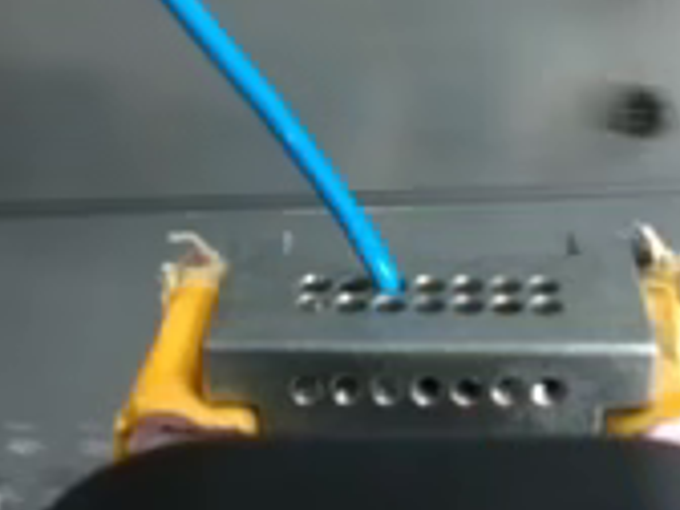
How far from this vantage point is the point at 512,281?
12.1 cm

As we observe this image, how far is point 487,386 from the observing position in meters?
0.11

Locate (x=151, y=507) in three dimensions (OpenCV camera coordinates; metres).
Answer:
(-0.013, 0.017, 0.083)

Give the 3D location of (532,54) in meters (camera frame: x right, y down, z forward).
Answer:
(0.038, -0.040, 0.241)

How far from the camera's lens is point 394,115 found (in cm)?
25.1

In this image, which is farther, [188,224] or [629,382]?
[188,224]

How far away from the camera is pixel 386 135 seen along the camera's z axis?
0.25m

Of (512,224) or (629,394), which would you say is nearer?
(629,394)

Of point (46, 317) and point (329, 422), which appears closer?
point (329, 422)

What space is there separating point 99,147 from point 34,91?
0.02 meters

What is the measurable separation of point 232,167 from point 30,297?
0.06 m

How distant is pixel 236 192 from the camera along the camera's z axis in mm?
267

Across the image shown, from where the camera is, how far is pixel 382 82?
0.824 ft

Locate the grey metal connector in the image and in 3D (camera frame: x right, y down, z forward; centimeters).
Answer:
(422, 354), at (0.8, 0.9, 11.1)

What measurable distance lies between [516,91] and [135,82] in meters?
0.09

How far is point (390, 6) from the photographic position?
24.8 cm

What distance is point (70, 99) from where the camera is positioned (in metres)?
0.28

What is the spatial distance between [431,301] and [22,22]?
18.8 cm
